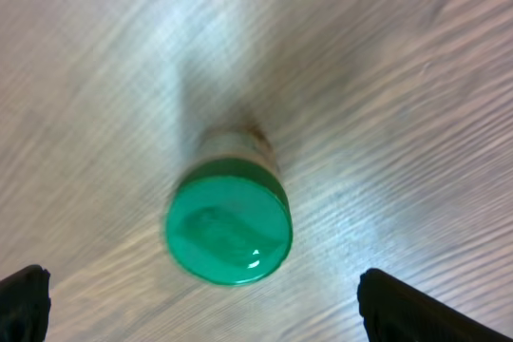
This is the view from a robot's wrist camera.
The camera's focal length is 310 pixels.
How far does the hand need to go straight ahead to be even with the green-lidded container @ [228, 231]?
58 millimetres

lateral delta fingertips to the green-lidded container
right by 8 millimetres

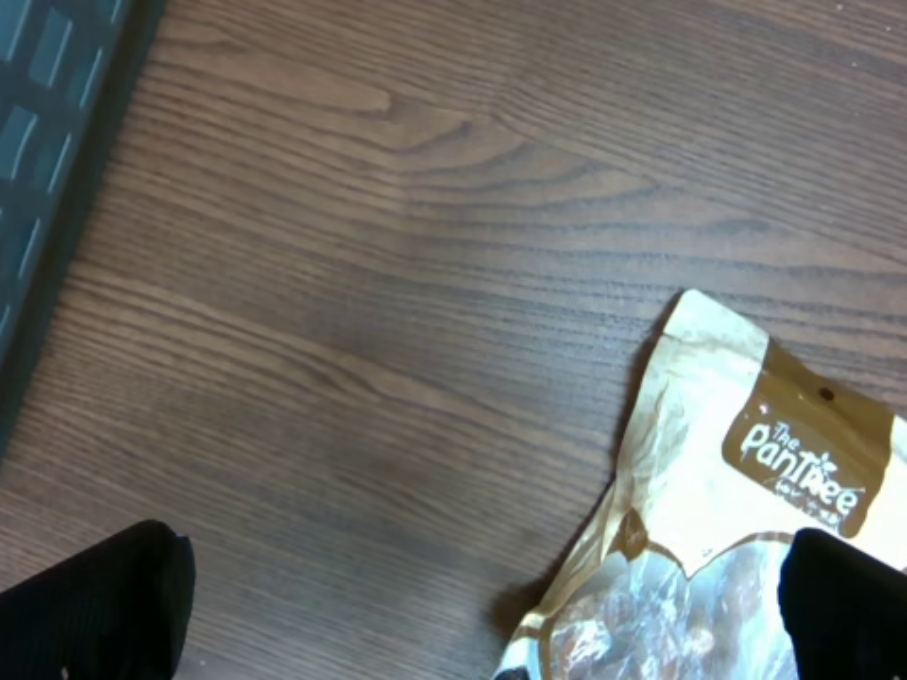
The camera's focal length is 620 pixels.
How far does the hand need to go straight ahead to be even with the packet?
141 millimetres

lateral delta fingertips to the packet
right by 123 millimetres

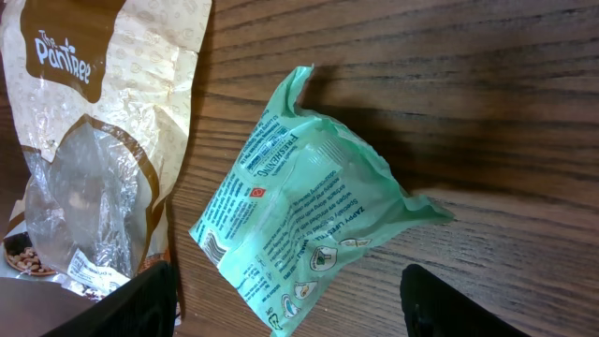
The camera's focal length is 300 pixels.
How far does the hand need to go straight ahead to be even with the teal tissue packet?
18 millimetres

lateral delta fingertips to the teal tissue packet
right by 5 millimetres

